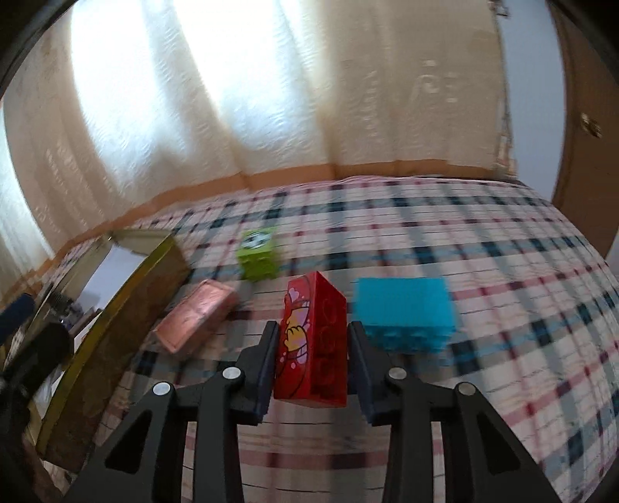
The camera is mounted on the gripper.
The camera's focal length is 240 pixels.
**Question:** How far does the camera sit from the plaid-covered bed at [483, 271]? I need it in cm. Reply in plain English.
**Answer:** It's roughly 18.0 centimeters from the lens.

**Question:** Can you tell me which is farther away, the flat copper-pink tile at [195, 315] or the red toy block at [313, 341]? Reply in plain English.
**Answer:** The flat copper-pink tile, I'd say.

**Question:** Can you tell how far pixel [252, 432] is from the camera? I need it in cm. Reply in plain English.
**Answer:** Close to 11.5 centimeters.

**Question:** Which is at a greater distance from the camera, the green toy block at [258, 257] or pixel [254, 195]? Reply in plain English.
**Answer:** Pixel [254, 195], by depth.

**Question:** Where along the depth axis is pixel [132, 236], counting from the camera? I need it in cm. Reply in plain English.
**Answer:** 25.6 centimeters or so.

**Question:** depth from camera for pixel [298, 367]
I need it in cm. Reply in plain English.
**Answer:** 9.1 centimeters or so.

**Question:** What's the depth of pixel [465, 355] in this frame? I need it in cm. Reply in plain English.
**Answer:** Roughly 12.9 centimeters.

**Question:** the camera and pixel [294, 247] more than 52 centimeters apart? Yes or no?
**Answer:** No

